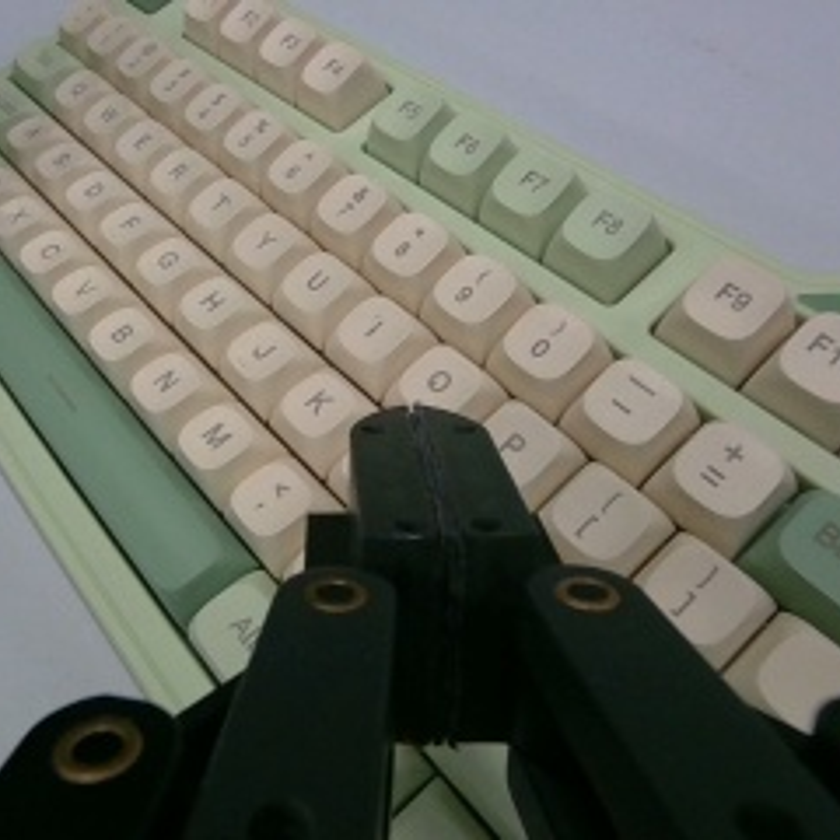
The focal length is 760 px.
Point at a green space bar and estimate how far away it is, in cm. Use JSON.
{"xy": [183, 551], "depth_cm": 13.9}
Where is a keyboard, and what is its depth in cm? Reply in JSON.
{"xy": [236, 243], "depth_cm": 17.6}
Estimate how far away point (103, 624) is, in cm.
14.2
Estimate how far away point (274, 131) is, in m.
0.188
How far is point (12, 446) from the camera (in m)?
0.166
